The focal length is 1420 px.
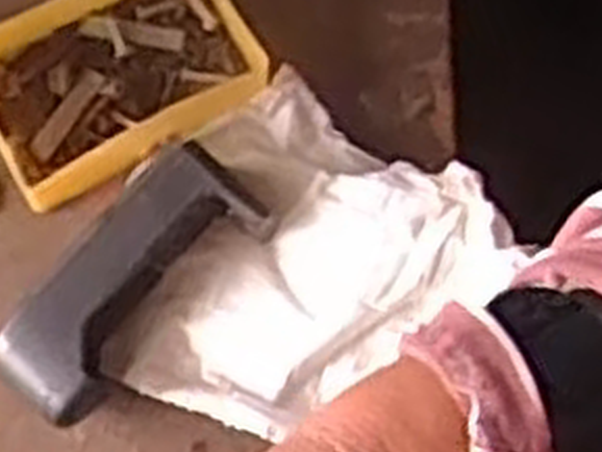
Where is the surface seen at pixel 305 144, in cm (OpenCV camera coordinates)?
(0.1, -2.8, 49.3)

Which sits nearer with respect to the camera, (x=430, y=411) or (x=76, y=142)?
(x=430, y=411)

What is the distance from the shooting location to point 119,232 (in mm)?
451

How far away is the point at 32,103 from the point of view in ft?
1.622

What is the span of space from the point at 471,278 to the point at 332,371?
55mm

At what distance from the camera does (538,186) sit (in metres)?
1.332

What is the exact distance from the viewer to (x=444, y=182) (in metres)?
0.477

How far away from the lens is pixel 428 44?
1.706 ft

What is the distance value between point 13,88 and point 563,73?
83.4 centimetres

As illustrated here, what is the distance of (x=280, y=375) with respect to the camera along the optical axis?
46.1 centimetres

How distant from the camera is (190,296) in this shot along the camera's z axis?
1.545 ft

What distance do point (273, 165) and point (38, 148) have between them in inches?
3.23

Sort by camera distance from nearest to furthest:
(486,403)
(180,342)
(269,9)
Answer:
(486,403)
(180,342)
(269,9)

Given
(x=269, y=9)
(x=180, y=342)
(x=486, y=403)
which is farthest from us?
(x=269, y=9)

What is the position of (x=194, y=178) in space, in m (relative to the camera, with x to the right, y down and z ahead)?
(-0.034, -0.015, 0.455)

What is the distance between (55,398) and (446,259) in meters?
0.135

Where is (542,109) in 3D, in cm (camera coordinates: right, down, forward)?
(21.7, -10.5, 128.6)

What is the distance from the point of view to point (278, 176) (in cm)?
48.1

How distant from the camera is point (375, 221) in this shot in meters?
0.468

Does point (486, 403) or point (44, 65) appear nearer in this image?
point (486, 403)

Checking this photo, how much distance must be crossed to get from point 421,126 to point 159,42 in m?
0.098
